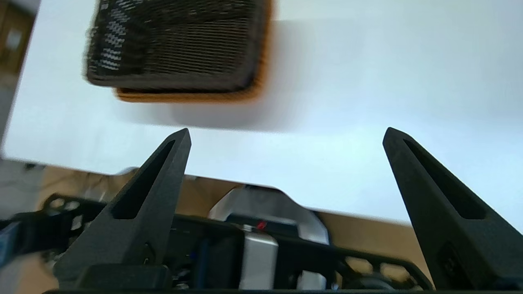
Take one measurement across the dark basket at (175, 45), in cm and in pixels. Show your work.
True size ≈ 32.4 cm
Opposite edges: (86, 51), (269, 51)
Size in pixels = 269 - 86 = 183 px
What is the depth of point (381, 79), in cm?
42.7
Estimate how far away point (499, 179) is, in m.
0.35
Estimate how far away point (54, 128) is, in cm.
64.2
